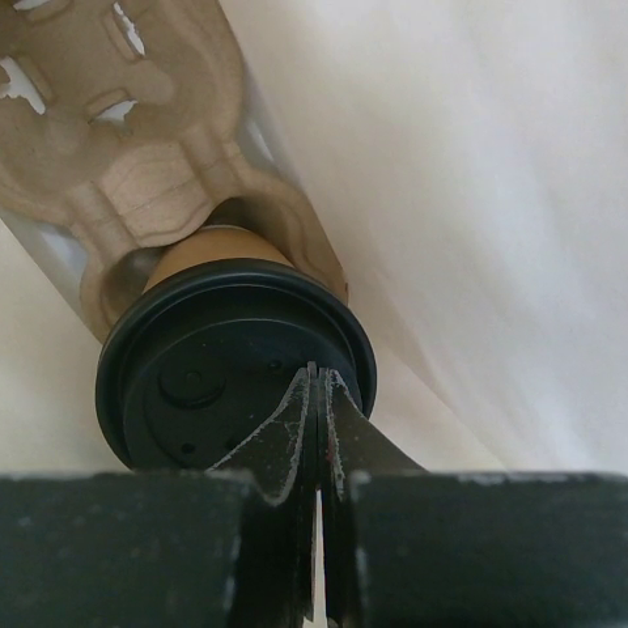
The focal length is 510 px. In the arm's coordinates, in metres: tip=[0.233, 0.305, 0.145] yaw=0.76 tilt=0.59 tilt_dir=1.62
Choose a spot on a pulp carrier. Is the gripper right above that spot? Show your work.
Pulp carrier: at (132, 118)
Spot straight below the gripper: (287, 347)
Gap right in the picture ≈ -0.030 m
Gap up in the picture ≈ 0.067 m
Picture right, in the arm's axes = (cos(yaw), sin(yaw)) = (cos(0.76), sin(0.76)) = (0.725, 0.689)
Picture up, in the arm's axes = (-sin(yaw), cos(yaw)) = (-0.689, 0.725)
Move = gap right · picture right + gap up · picture up = -0.030 · (0.725, 0.689) + 0.067 · (-0.689, 0.725) = (-0.068, 0.028) m
New position = tip + move = (0.233, 0.305) + (-0.068, 0.028) = (0.165, 0.333) m
Distance to move = √((-0.068)² + 0.028²) = 0.074 m
Lined up (within 0.02 m)? 0.074 ≥ 0.02, so no
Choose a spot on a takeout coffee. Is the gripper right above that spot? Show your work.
Takeout coffee: at (216, 380)
Spot straight below the gripper: (287, 347)
Gap right in the picture ≈ -0.023 m
Gap up in the picture ≈ -0.010 m
Picture right, in the arm's axes = (cos(yaw), sin(yaw)) = (cos(0.76), sin(0.76)) = (0.725, 0.689)
Picture up, in the arm's axes = (-sin(yaw), cos(yaw)) = (-0.689, 0.725)
Move = gap right · picture right + gap up · picture up = -0.023 · (0.725, 0.689) + (-0.010) · (-0.689, 0.725) = (-0.010, -0.023) m
New position = tip + move = (0.233, 0.305) + (-0.010, -0.023) = (0.223, 0.282) m
Distance to move = √((-0.010)² + (-0.023)²) = 0.025 m
Lined up (within 0.02 m)? 0.025 ≥ 0.02, so no
